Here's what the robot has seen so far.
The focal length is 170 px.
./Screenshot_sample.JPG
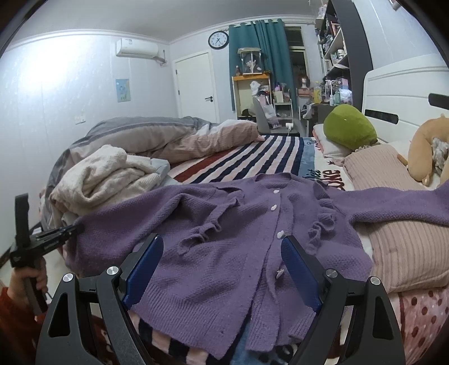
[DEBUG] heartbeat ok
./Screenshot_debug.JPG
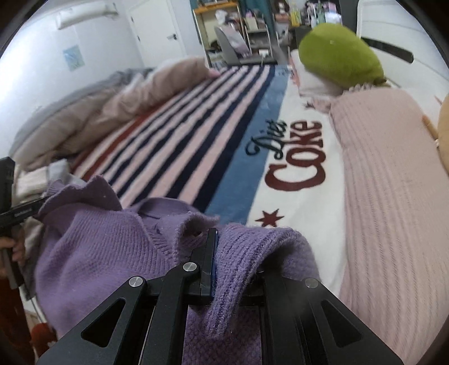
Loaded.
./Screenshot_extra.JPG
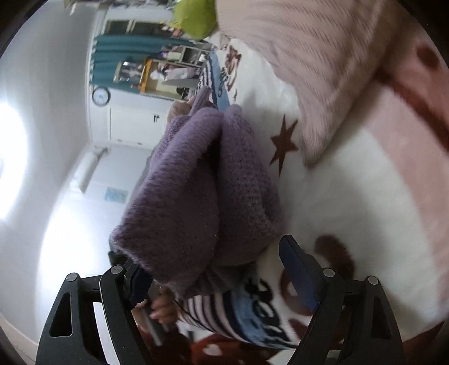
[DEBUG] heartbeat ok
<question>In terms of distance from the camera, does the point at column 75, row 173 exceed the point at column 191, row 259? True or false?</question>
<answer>true</answer>
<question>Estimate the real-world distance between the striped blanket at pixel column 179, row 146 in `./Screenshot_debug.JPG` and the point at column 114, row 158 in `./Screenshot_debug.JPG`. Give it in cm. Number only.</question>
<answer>23.0</answer>
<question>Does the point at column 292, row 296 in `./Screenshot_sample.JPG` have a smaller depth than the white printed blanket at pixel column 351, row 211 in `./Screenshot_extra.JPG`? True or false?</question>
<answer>false</answer>
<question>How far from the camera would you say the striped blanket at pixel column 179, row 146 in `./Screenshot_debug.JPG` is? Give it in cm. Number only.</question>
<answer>40.6</answer>
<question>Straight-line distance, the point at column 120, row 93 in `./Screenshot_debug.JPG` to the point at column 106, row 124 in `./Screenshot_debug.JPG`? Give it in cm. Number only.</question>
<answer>15.9</answer>
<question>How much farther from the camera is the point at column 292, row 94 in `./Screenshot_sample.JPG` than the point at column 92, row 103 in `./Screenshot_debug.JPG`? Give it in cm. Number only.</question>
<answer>192.4</answer>
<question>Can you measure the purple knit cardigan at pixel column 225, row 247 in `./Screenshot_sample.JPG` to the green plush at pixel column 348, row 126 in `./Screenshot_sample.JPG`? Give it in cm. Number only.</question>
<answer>81.3</answer>
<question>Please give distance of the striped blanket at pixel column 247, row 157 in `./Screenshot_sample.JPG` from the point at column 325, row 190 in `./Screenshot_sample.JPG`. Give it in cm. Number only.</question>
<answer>48.7</answer>
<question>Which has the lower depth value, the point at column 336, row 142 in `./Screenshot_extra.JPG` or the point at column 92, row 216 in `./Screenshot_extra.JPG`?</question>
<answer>point at column 336, row 142 in `./Screenshot_extra.JPG`</answer>
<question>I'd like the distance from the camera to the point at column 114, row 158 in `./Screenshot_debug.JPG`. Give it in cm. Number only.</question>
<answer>45.0</answer>
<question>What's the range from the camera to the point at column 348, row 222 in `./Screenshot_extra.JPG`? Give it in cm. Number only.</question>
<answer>8.3</answer>
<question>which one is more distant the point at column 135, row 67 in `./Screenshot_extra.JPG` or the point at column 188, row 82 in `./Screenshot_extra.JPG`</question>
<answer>point at column 135, row 67 in `./Screenshot_extra.JPG`</answer>
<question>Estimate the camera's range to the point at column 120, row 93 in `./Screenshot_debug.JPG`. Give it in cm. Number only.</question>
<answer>56.6</answer>
